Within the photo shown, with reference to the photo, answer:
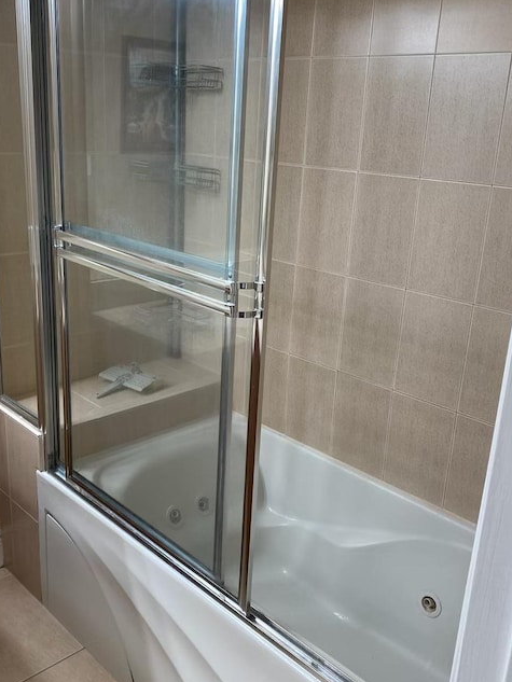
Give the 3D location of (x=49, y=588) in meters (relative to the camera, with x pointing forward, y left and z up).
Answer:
(2.17, 0.66, -0.79)

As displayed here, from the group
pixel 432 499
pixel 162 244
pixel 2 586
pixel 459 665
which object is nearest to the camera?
pixel 459 665

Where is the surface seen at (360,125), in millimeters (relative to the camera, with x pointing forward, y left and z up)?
(1855, -282, 582)

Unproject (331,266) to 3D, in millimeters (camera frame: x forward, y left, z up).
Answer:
(2017, -221, 218)

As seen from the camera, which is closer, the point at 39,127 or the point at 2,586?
the point at 39,127

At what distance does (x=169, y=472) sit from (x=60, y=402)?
0.45 m

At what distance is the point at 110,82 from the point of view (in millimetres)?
1639

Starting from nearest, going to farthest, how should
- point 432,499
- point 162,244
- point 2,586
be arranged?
point 162,244
point 432,499
point 2,586

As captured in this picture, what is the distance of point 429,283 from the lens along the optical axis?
180 centimetres

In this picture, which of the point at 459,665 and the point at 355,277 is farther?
the point at 355,277

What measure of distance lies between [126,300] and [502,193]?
0.95 metres

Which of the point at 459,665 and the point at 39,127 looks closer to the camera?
the point at 459,665

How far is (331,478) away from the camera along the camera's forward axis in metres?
2.16

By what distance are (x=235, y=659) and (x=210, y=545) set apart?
10.0 inches

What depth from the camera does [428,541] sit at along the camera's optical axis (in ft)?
6.34

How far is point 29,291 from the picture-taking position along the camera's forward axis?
2026mm

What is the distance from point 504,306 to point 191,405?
79 centimetres

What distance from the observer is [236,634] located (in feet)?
4.85

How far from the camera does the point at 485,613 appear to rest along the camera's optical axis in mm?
506

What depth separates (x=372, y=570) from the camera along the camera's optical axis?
2.05m

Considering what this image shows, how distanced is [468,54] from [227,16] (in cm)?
65

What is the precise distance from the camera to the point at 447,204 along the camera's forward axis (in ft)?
5.65

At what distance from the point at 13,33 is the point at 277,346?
1.18 meters
